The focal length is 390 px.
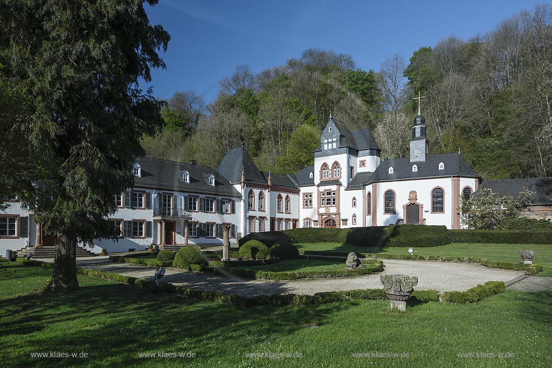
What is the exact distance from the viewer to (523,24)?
171 ft

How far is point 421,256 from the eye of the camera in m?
24.3

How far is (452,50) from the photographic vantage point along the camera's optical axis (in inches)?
2552

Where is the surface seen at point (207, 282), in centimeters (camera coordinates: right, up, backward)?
(-261, -376, -1506)

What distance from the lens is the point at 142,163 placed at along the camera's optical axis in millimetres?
37562

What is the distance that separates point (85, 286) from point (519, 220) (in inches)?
1393

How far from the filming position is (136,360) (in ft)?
20.0

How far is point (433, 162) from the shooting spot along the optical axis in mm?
44469

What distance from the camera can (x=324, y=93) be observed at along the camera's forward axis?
231ft

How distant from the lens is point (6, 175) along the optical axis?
8.30m

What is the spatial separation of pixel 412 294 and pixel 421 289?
7.31 feet

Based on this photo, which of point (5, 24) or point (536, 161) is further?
point (536, 161)

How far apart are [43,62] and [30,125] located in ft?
7.40

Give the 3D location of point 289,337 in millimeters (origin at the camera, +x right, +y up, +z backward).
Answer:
(254, -2830, -7273)

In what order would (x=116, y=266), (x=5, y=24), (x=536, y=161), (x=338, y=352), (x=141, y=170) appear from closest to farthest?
(x=338, y=352) < (x=5, y=24) < (x=116, y=266) < (x=141, y=170) < (x=536, y=161)

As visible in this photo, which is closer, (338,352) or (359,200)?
(338,352)

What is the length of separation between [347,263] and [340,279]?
3.13 m

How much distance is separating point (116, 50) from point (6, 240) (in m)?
23.6

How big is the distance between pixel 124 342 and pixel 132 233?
95.7ft

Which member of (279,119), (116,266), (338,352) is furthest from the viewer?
(279,119)

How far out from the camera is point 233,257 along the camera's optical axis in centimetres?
2355

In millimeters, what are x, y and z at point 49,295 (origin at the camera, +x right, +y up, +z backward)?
(-6737, -3317, -11695)

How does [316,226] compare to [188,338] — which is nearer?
[188,338]
